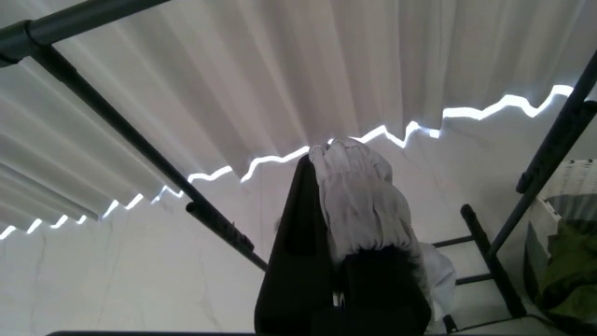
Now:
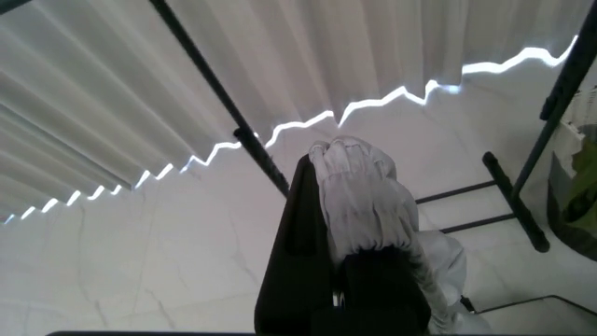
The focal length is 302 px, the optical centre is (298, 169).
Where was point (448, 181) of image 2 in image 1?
[425, 232]
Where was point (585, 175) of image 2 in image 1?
[561, 262]
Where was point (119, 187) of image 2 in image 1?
[85, 217]
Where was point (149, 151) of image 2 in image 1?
[119, 182]
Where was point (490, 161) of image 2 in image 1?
[468, 215]
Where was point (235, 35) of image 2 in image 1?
[208, 72]
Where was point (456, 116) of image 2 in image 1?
[436, 161]
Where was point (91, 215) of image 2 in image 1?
[53, 244]
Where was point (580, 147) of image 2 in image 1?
[556, 229]
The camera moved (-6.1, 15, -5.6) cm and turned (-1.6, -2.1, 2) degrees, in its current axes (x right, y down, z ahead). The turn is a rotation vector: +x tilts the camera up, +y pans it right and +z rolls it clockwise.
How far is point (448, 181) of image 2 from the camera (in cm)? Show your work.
Match in image 1: (425, 232)
Lens distortion: small
Corrected for the turn = (425, 232) rotated by (1.6, 2.1, -2) degrees = (440, 220)
Parallax in y = 220 - 181 = 39 px
Pixels from centre = 220 - 169 = 51 px
Depth = (focal length · move down - pixels from centre · move ahead) / parallax = (302 · 15 - 51 · (-5.6)) / 39 = (4530 - (-285.6)) / 39 = 4815.6 / 39 = 123.5 cm
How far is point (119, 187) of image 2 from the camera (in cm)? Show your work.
Match in image 1: (85, 217)
Lens distortion: small
Corrected for the turn = (85, 217) rotated by (1.6, 2.1, -2) degrees = (104, 214)
Parallax in y = 214 - 187 = 27 px
Pixels from centre = 214 - 169 = 45 px
Depth = (focal length · move down - pixels from centre · move ahead) / parallax = (302 · 15 - 45 · (-5.6)) / 27 = (4530 - (-252)) / 27 = 4782 / 27 = 177.1 cm
